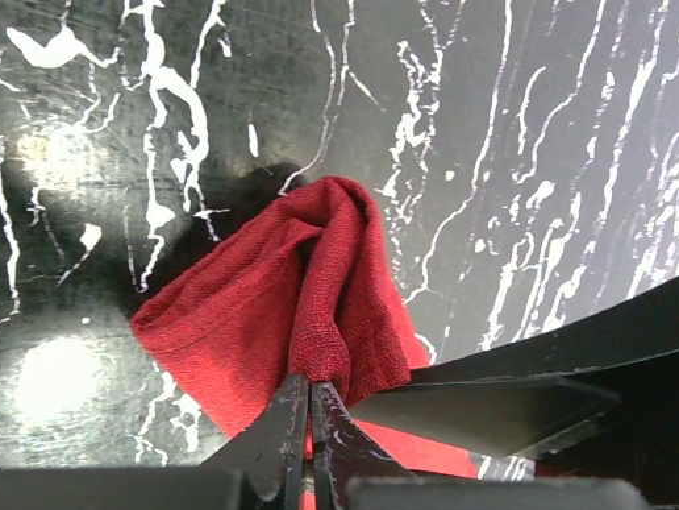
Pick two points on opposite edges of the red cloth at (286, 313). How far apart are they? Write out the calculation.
Actual span ≈ 7.4 cm
Edge pixels: (164, 368), (387, 270)
Span in the image = √((387 − 164)² + (368 − 270)²) = 244 px
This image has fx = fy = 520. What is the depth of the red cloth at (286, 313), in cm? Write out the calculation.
Distance from the camera = focal length × actual span / span in the image = 520 × 7.4 / 244 = 15.8 cm
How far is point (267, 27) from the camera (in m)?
0.16
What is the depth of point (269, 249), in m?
0.16
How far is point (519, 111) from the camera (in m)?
0.24
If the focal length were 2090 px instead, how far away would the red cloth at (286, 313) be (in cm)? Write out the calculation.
Distance from the camera = focal length × actual span / span in the image = 2090 × 7.4 / 244 = 63.4 cm
